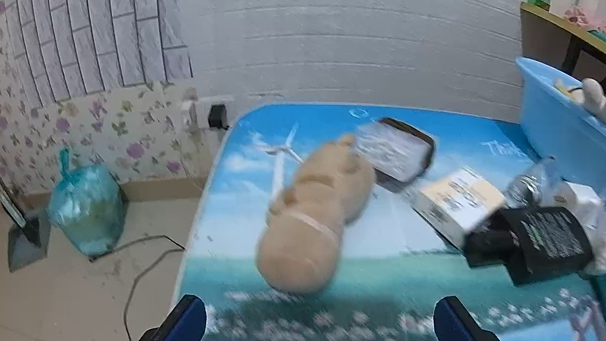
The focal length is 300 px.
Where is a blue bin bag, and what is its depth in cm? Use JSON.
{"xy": [86, 207], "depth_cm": 67.9}
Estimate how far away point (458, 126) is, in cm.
31.2
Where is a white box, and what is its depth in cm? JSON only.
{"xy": [456, 202], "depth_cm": 18.9}
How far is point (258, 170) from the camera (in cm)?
24.2
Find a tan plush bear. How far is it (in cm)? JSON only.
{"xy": [299, 248], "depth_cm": 13.9}
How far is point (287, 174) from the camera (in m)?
0.238
